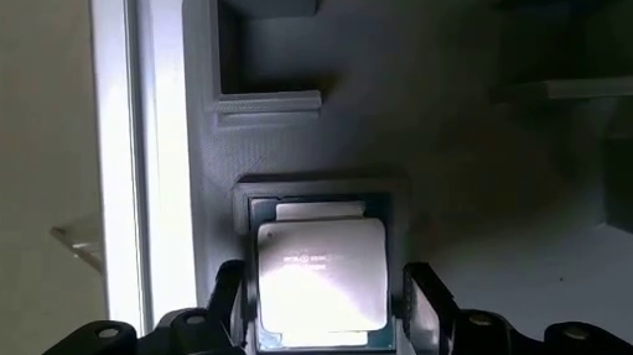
Exceeds 0.03 metres in width: the cpu?
=> yes
Estimate the true distance between the grey holder located at (404, 108) and the cpu located at (322, 282). A rough figure will do.
=> In the real scene, the grey holder and the cpu are separated by 0.07 metres, point to point.
